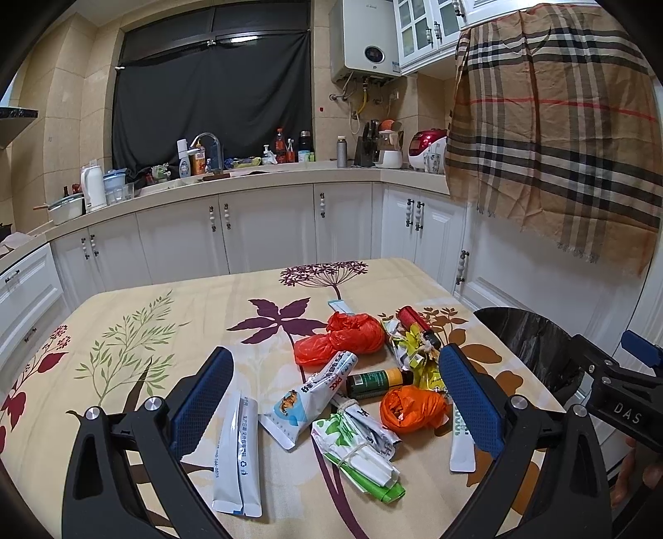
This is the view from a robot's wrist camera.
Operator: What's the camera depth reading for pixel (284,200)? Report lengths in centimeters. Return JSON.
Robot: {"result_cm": 111.0}
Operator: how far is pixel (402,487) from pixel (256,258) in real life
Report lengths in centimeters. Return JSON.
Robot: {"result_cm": 115.6}
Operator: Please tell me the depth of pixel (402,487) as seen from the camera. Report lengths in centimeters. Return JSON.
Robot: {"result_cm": 13.4}
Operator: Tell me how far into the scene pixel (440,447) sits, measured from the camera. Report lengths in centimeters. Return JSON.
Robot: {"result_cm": 16.4}
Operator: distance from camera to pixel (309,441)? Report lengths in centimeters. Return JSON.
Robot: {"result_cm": 18.1}
